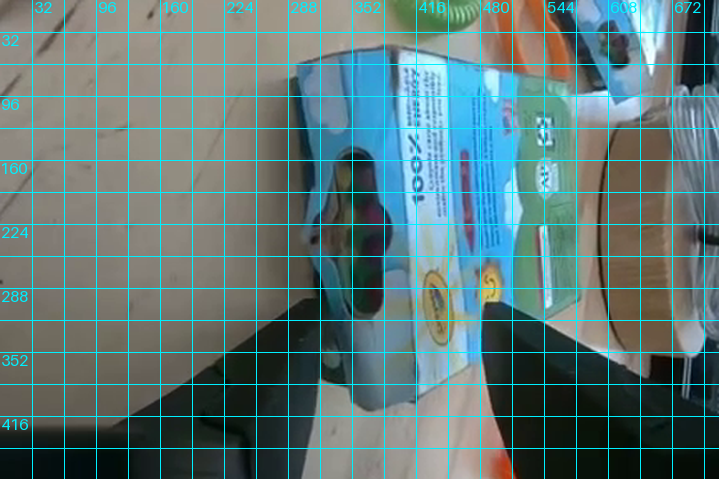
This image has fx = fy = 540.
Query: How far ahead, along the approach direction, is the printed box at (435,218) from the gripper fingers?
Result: Approx. 1.1 cm.
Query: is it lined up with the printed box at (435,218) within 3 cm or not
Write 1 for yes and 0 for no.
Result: 1
